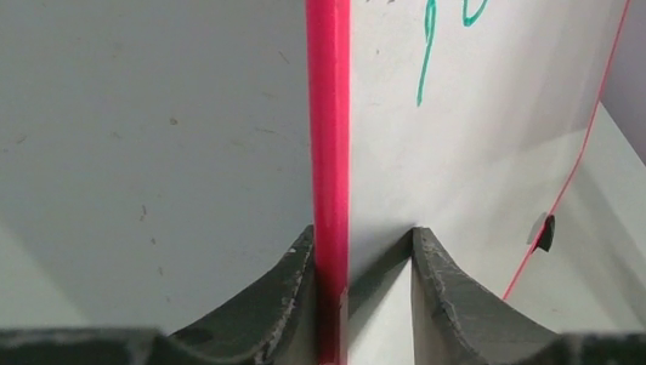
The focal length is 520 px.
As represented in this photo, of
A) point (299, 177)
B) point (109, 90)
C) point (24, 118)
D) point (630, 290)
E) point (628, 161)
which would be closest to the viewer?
point (24, 118)

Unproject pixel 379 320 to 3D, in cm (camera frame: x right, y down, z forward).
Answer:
(1.5, 3.7, 13.9)

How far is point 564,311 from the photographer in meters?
0.436

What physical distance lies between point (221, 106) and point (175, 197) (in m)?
0.070

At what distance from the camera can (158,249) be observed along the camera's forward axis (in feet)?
0.869

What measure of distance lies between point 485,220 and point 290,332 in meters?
0.150

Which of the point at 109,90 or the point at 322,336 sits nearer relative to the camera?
the point at 322,336

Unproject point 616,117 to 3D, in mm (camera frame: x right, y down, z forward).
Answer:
(431, -96, 724)

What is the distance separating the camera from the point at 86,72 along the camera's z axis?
28.4 centimetres

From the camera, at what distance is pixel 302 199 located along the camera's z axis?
32.8 cm

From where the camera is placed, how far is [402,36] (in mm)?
104

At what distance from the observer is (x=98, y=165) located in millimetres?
266

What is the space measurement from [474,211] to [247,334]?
0.131 m

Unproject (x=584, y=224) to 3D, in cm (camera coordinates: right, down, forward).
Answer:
(27.2, 4.5, 51.8)

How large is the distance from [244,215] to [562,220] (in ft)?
1.131

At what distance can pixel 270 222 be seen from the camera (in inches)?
12.10

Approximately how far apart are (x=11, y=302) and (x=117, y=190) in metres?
0.066

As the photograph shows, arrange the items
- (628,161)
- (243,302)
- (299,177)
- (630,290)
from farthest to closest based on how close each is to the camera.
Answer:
(628,161) → (630,290) → (299,177) → (243,302)

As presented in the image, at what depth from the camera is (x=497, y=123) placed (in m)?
0.178

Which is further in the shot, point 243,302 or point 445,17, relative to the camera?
point 445,17

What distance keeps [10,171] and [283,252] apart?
5.40 inches

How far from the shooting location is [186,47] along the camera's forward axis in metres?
0.327
